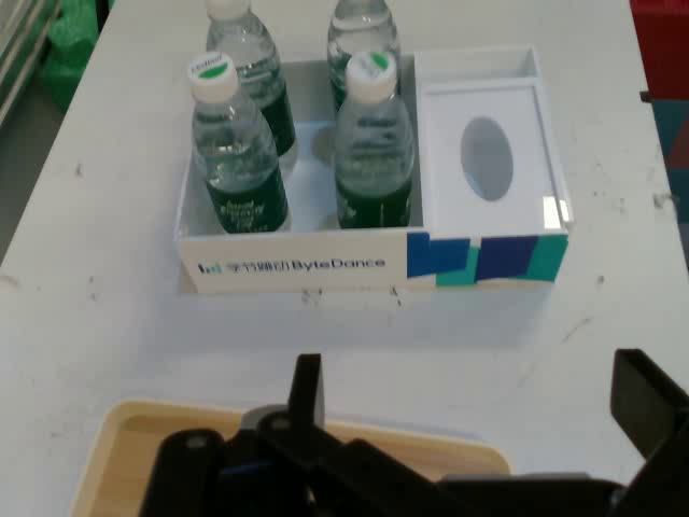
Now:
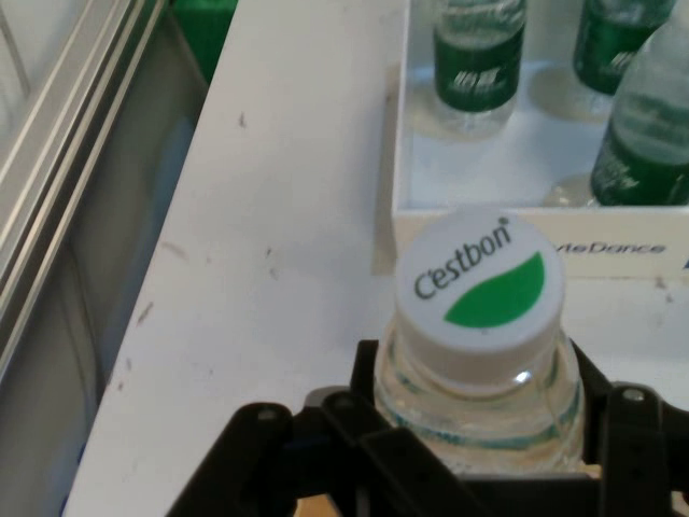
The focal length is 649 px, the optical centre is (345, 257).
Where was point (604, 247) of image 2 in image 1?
[341, 262]
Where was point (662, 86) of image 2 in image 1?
[350, 140]
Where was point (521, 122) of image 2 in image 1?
[305, 168]
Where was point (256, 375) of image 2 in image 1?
[71, 380]
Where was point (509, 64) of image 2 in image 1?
[278, 125]
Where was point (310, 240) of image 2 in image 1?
[128, 268]
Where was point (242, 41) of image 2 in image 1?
[85, 104]
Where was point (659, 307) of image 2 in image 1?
[393, 308]
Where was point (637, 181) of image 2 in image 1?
[355, 210]
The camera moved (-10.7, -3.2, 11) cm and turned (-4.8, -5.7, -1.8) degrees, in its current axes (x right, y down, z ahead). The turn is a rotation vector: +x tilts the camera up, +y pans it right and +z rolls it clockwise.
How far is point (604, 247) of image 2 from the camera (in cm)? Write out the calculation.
In image 1: (341, 262)
Lens distortion: small
Corrected for the turn = (341, 262) rotated by (4.8, 5.7, 1.8) degrees = (407, 208)
Parallax in x = 407 - 604 = -197 px
Pixels from centre = 407 - 345 = 62 px
Depth = (focal length · move right - pixels from centre · move ahead) / parallax = (649 · (-10.7) - 62 · 11) / (-197) = (-6944.3 - 682) / (-197) = -7626.3 / (-197) = 38.7 cm
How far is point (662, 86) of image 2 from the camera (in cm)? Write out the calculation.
In image 1: (350, 140)
Lens distortion: small
Corrected for the turn = (350, 140) rotated by (4.8, 5.7, 1.8) degrees = (420, 83)
Parallax in x = 420 - 662 = -242 px
Pixels from centre = 420 - 345 = 75 px
Depth = (focal length · move right - pixels from centre · move ahead) / parallax = (649 · (-10.7) - 75 · 11) / (-242) = (-6944.3 - 825) / (-242) = -7769.3 / (-242) = 32.1 cm
